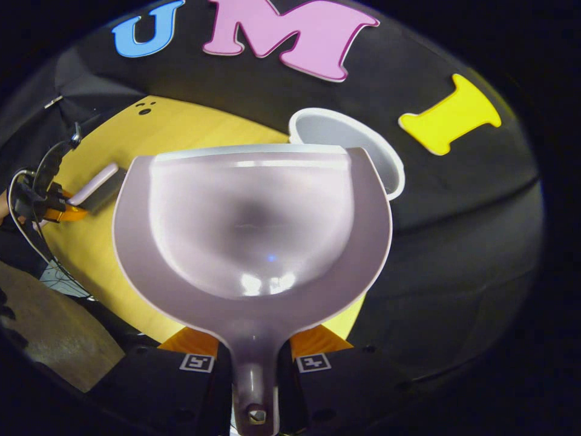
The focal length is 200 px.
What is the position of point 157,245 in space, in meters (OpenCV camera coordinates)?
(-0.105, 0.025, 0.126)

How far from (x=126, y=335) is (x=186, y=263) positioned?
272 mm

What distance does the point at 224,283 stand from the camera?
13.2 centimetres

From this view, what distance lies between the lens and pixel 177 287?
4.36 inches

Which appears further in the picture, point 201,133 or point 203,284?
point 201,133

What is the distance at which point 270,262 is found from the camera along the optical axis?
0.469 feet

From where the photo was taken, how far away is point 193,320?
0.086m

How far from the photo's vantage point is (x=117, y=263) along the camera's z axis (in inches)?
8.99

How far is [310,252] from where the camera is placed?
0.149 meters

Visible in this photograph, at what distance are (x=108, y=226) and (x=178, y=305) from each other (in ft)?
1.032

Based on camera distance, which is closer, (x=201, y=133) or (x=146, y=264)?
(x=146, y=264)

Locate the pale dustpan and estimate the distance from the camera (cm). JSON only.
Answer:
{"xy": [253, 224], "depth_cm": 14.9}

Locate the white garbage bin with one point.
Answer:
(350,136)

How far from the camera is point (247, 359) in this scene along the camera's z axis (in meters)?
0.070

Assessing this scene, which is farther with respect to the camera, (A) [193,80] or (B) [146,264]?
(A) [193,80]

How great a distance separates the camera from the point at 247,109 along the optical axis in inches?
17.42

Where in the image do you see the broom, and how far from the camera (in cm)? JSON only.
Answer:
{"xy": [95, 184], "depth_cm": 21.3}

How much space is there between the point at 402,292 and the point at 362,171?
0.401 m

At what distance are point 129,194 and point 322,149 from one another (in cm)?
16.7

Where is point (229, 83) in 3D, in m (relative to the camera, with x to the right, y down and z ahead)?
(-0.133, -0.396, 0.367)
